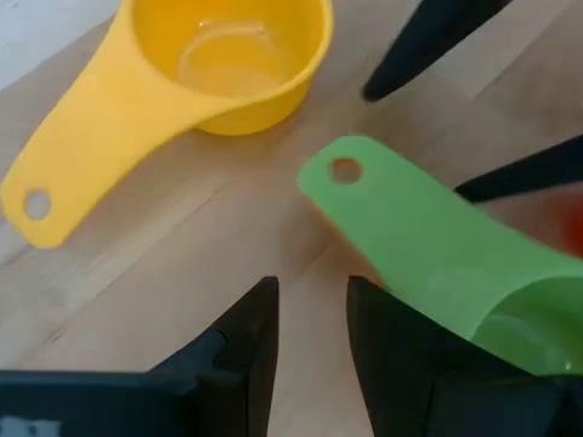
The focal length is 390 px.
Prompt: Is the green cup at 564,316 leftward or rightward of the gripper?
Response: In this image, the green cup at 564,316 sits on the gripper's right.

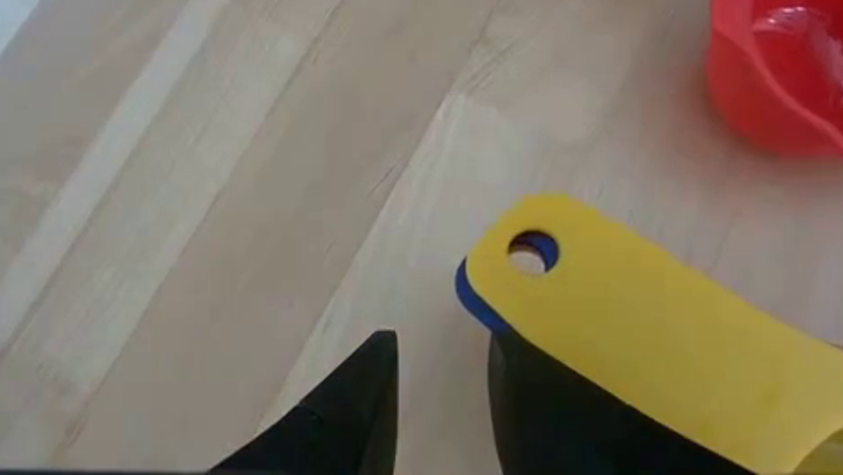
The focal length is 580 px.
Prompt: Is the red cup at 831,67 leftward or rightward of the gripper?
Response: In this image, the red cup at 831,67 sits on the gripper's right.

